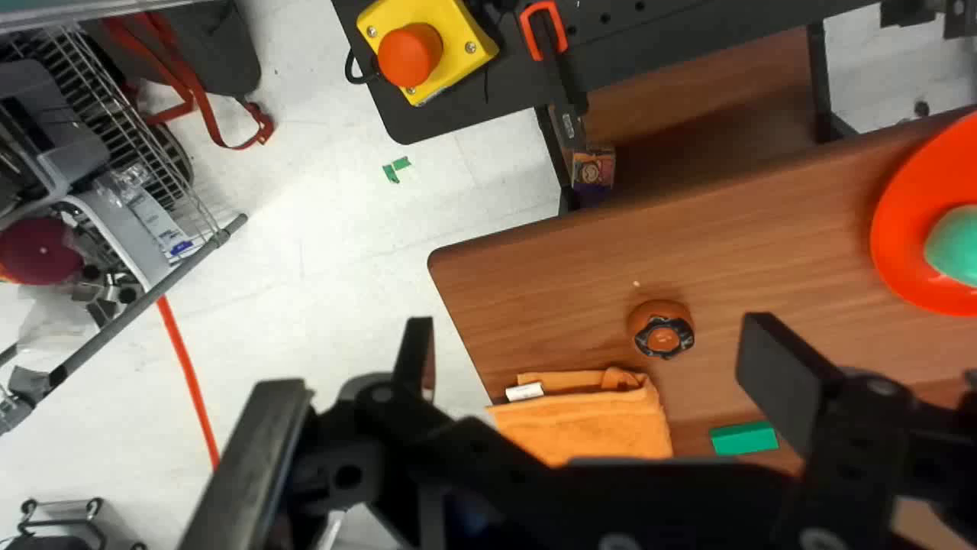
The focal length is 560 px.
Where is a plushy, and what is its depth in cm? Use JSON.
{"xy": [956, 244], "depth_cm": 41.8}
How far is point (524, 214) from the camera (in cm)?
141.3
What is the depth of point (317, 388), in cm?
189.2
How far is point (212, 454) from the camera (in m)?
2.200
